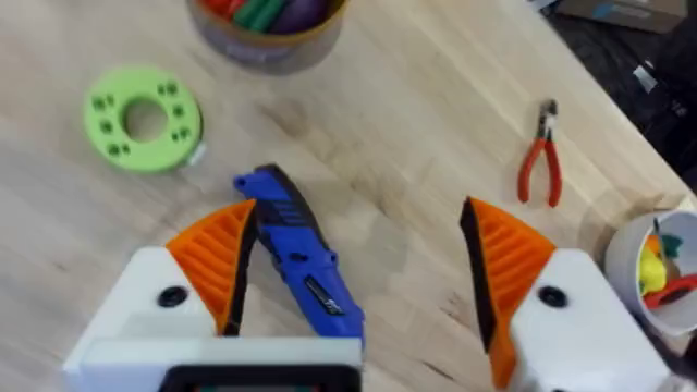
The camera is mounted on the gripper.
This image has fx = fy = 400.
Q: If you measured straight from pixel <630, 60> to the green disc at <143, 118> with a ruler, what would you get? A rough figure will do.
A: 1875 millimeters
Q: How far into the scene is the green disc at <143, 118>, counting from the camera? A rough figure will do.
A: 354 millimeters
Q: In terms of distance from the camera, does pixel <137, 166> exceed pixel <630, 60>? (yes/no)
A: No
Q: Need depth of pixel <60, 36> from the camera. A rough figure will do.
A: 333 millimeters
